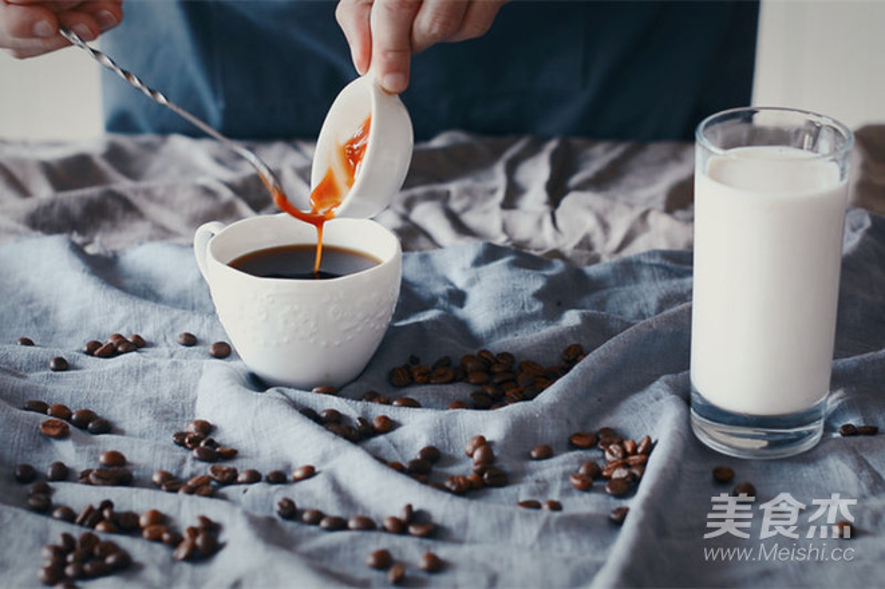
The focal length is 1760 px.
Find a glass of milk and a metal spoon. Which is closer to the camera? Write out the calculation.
Glass of milk: at (766, 279), depth ≈ 72.0 cm
Metal spoon: at (182, 113), depth ≈ 81.5 cm
Comparison: 72.0 < 81.5
Closer to the camera: glass of milk
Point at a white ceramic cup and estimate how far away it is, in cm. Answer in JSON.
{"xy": [301, 307], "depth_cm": 77.6}
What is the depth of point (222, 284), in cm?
78.7
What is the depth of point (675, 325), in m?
0.833
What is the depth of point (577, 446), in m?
0.758
